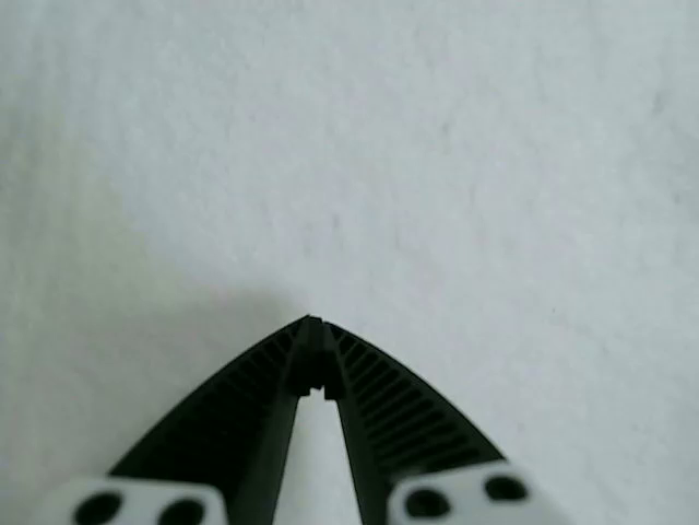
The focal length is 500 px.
Where along the depth axis is the surface at x=653, y=368, counting from the camera? Reply in plain English.
=> Estimated at 16.1 centimeters.
Where along the depth axis is the surface at x=84, y=331, counting from the camera? Reply in plain English.
=> Estimated at 15.6 centimeters.
Where along the depth axis is the surface at x=375, y=467, counting from the camera? Reply in plain English.
=> Estimated at 8.4 centimeters.
